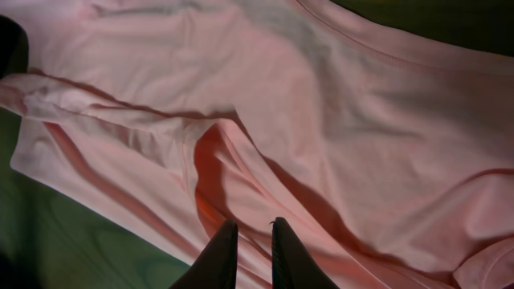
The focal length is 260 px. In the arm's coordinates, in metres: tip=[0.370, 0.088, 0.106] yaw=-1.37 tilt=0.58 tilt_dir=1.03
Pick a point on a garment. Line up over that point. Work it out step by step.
Garment: at (250, 111)
Going straight down, the gripper lands at: (320, 182)
Offset right in the picture ≈ -0.059 m
Offset up in the picture ≈ 0.054 m
Picture right, in the arm's axes = (cos(yaw), sin(yaw)) = (cos(-1.37), sin(-1.37)) = (0.199, -0.980)
Picture up, in the arm's axes = (-sin(yaw), cos(yaw)) = (0.980, 0.199)
Move = offset right · picture right + offset up · picture up = -0.059 · (0.199, -0.980) + 0.054 · (0.980, 0.199) = (0.041, 0.069) m
Target = tip + move = (0.370, 0.088) + (0.041, 0.069) = (0.411, 0.157) m
Distance to move = √(0.041² + 0.069²) = 0.080 m
Lined up before moving (within 0.02 m)? 0.080 ≥ 0.02, so no
